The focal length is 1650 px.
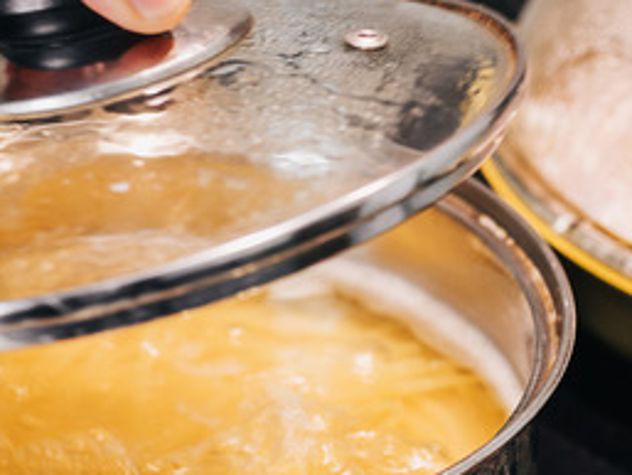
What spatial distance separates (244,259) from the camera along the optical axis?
16.1 inches

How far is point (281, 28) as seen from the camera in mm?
526

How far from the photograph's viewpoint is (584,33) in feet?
2.38

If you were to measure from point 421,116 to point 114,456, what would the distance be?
177 millimetres

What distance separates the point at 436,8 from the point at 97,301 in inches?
8.0

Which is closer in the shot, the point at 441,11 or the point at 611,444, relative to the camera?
the point at 441,11

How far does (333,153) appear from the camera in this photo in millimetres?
458

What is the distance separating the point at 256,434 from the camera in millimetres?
580

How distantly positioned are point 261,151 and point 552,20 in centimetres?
32

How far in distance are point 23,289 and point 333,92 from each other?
11 cm

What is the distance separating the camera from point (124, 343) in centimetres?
64

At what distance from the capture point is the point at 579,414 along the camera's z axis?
687mm

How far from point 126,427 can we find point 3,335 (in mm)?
205

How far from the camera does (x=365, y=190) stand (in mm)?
423

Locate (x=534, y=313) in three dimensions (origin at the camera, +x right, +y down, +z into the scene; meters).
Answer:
(0.08, 0.03, 0.58)

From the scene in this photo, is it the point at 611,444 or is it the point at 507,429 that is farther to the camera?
the point at 611,444

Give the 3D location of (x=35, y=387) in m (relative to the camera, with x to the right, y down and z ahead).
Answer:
(-0.10, 0.05, 0.61)

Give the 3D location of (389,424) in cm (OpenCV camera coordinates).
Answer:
(3, 7, 60)

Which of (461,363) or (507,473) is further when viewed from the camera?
(461,363)

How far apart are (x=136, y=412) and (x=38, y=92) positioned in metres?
0.16

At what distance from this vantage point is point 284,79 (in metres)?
0.50
